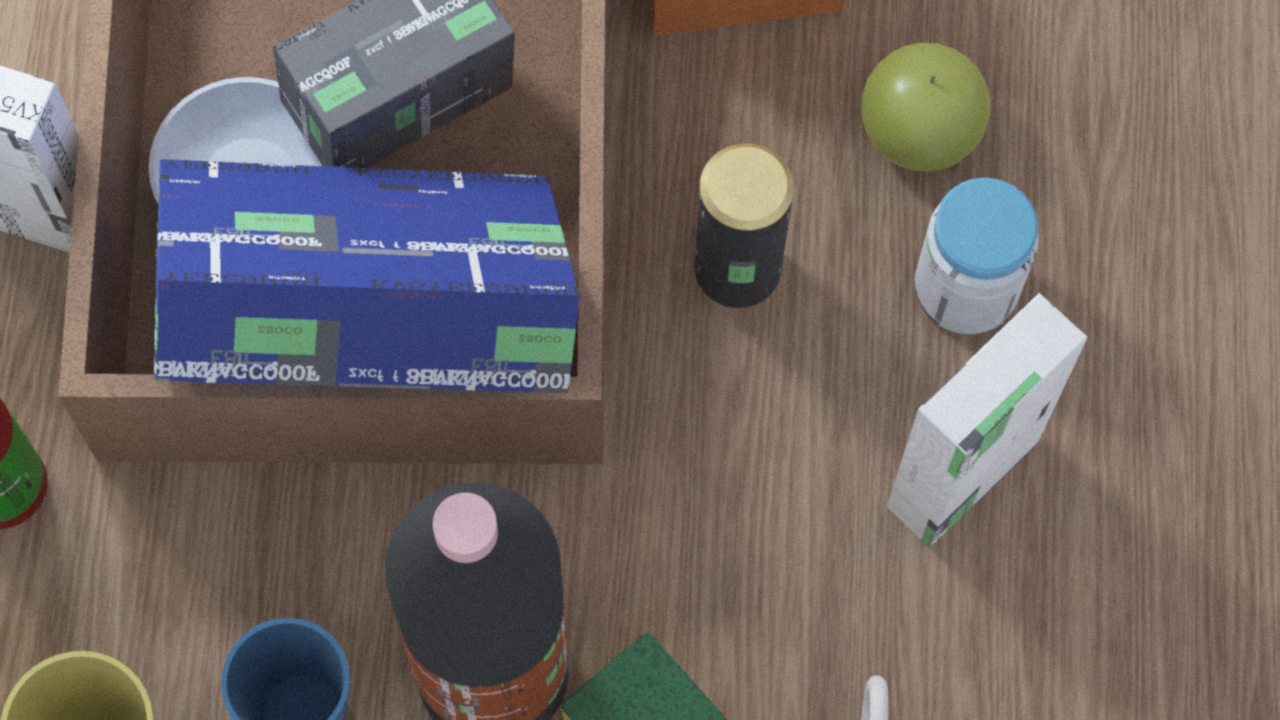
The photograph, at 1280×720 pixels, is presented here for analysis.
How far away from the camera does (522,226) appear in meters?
1.564

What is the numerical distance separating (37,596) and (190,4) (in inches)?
15.31

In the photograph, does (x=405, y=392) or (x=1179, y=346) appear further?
(x=1179, y=346)

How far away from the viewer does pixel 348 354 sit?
4.904ft

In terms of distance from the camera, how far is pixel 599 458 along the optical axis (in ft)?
5.341

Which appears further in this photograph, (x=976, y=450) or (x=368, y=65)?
(x=368, y=65)

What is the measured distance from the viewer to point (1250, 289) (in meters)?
1.679

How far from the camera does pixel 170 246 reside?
1492 millimetres

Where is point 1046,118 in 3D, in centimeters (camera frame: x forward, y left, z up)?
(171.5, -25.3, 15.0)

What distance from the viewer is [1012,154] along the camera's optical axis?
5.601ft

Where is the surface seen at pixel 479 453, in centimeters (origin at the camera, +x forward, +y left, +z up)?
(161.9, 9.4, -5.5)

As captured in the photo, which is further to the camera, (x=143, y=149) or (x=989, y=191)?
(x=143, y=149)

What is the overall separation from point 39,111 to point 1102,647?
0.678 metres

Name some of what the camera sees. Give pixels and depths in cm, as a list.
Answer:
- bottle [480,604]: 133.9 cm

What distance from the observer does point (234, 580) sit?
1.613 metres

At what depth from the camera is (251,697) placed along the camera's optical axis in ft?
5.104

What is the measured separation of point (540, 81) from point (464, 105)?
0.241ft

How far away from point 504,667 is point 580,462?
25.3 centimetres
